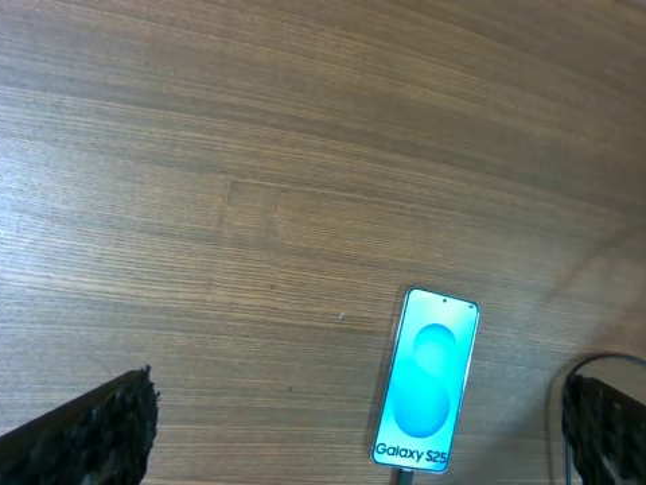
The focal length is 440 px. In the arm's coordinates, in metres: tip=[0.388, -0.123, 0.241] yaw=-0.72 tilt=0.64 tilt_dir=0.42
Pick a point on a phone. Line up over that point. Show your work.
Phone: pixel (438, 325)
Going straight down, the gripper lands at: (268, 322)
Offset right in the picture ≈ 0.141 m
Offset up in the picture ≈ -0.003 m
Picture right, in the arm's axes = (cos(yaw), sin(yaw)) = (cos(-0.72), sin(-0.72)) = (0.752, -0.659)
Picture up, in the arm's axes = (-sin(yaw), cos(yaw)) = (0.659, 0.752)
Move = offset right · picture right + offset up · picture up = 0.141 · (0.752, -0.659) + (-0.003) · (0.659, 0.752) = (0.104, -0.095) m
Goal = tip + move = (0.388, -0.123) + (0.104, -0.095) = (0.492, -0.218) m
Distance to move = √(0.104² + (-0.095)²) = 0.141 m
Lined up to begin with (within 0.02 m)? 0.141 ≥ 0.02, so no
